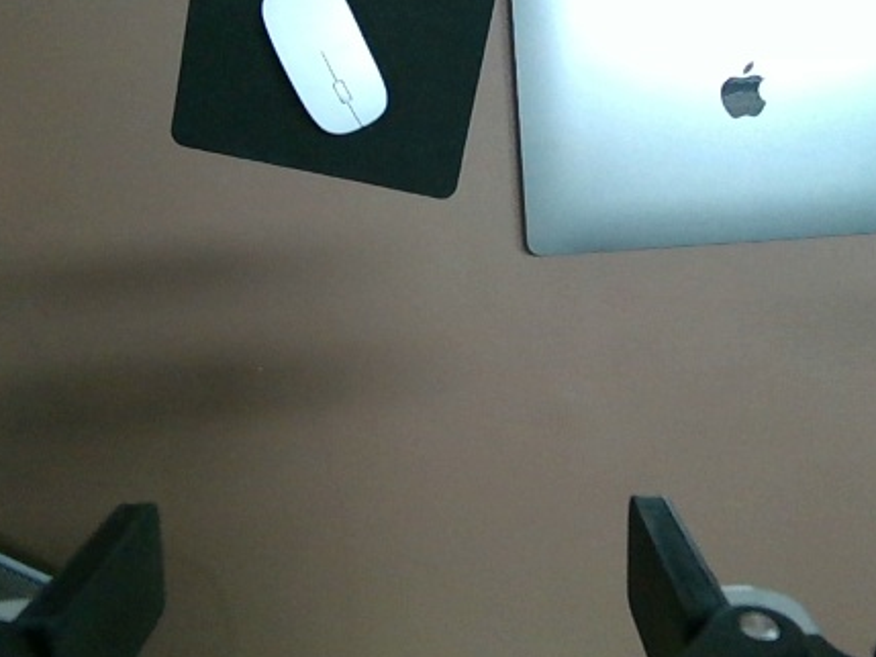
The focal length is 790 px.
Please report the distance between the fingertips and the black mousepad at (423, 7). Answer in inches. About 16.9 inches
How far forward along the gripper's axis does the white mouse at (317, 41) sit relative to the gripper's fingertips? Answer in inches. About 14.7 inches
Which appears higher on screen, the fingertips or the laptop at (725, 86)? The laptop at (725, 86)
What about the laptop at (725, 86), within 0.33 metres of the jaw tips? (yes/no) No
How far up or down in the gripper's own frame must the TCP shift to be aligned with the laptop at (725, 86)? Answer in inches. Up: 4.7 inches
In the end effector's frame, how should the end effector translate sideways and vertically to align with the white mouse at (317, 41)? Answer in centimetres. Left: 7.8 centimetres, up: 14.7 centimetres
